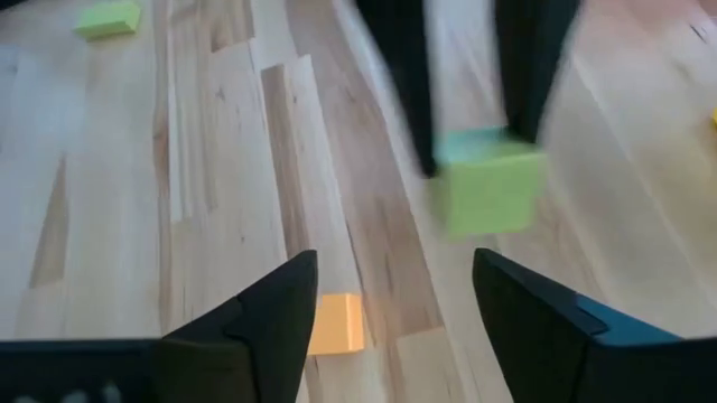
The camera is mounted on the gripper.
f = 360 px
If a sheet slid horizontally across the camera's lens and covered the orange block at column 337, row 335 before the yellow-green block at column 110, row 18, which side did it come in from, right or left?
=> Right.
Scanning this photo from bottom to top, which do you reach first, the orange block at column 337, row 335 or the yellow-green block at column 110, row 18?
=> The orange block.
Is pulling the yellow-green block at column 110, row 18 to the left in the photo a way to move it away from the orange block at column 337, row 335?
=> Yes.
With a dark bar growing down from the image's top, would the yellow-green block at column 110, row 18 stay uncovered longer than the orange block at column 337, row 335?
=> No.
